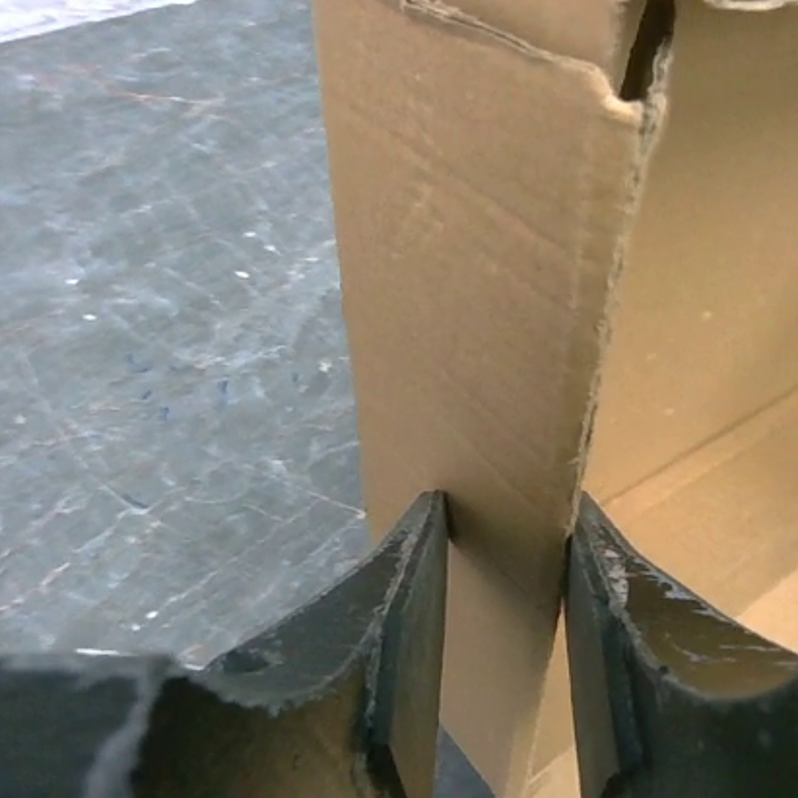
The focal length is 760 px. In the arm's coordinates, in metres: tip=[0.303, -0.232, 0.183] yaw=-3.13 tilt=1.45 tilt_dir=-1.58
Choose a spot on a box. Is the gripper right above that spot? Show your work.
Box: pixel (698, 214)
Going straight down, the gripper lands at: (496, 510)
Error right in the picture ~ 0.055 m
Error up in the picture ~ 0.091 m
Picture right, in the arm's axes = (cos(yaw), sin(yaw)) = (cos(-3.13), sin(-3.13)) = (-1.000, -0.012)
Picture up, in the arm's axes = (-sin(yaw), cos(yaw)) = (0.012, -1.000)
Move = error right * picture right + error up * picture up = 0.055 * (-1.000, -0.012) + 0.091 * (0.012, -1.000) = (-0.054, -0.092) m
Target = tip + move = (0.303, -0.232) + (-0.054, -0.092) = (0.249, -0.324) m
Length of the move = sqrt((-0.054)**2 + (-0.092)**2) = 0.107 m
Lined up (within 0.02 m)? 0.107 >= 0.02, so no
